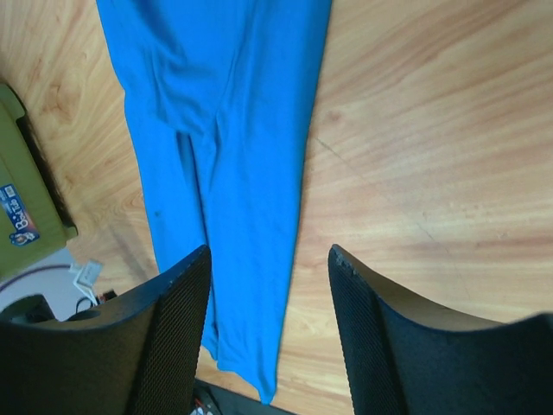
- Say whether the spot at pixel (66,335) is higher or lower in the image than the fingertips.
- lower
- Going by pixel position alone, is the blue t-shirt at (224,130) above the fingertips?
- yes
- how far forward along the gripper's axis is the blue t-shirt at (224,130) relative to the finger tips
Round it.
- 0.16 metres
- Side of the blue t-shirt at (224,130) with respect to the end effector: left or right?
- left
